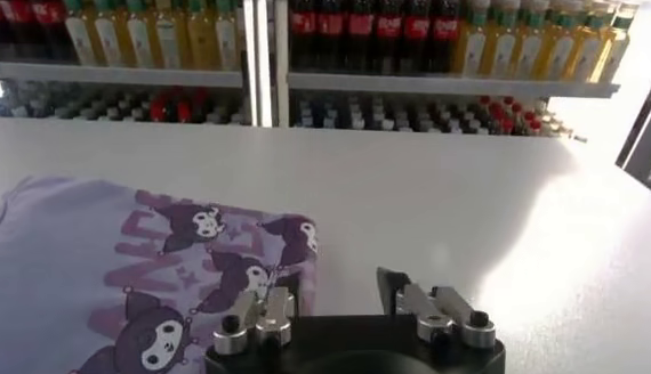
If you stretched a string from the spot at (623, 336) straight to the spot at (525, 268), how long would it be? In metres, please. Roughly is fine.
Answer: 0.07
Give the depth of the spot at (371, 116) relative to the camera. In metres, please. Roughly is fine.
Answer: 1.15
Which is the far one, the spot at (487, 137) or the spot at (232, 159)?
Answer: spot at (487, 137)
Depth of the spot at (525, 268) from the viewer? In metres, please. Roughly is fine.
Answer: 0.29
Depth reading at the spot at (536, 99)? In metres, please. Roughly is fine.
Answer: 1.26
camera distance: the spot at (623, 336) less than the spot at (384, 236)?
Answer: yes
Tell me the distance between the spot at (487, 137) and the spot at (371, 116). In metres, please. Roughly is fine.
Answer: 0.67
